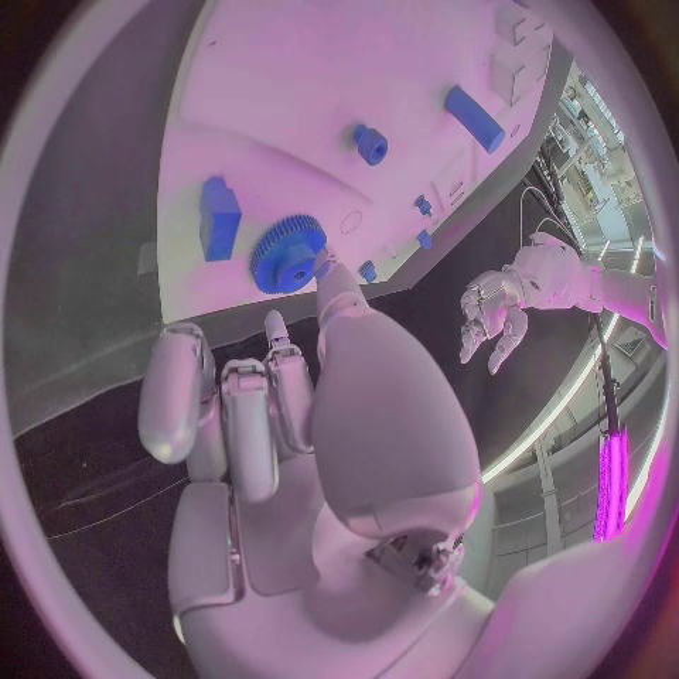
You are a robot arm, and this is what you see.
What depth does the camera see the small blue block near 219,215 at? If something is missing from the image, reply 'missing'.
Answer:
about 2.4 inches
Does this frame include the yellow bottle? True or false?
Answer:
false
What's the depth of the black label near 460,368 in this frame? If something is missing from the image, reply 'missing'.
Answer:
missing
